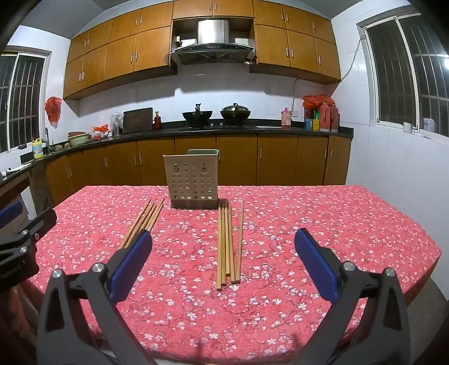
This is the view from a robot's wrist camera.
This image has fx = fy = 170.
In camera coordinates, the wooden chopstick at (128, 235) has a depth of 319 mm.
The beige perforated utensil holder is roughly 129 mm across.
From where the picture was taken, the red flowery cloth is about 178 mm away.
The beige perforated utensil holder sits 415 mm from the camera.
